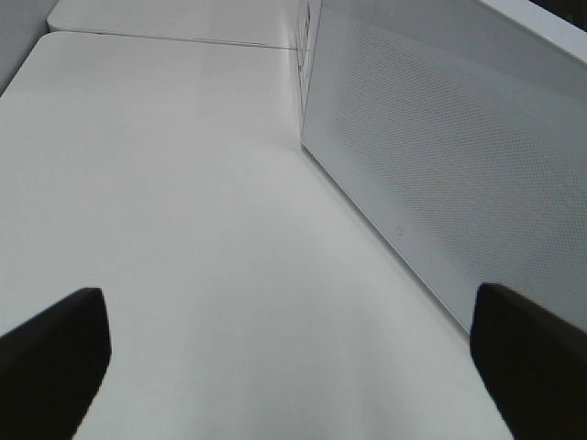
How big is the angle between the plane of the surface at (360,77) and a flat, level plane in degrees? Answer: 90°
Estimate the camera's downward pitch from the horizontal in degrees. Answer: 49°
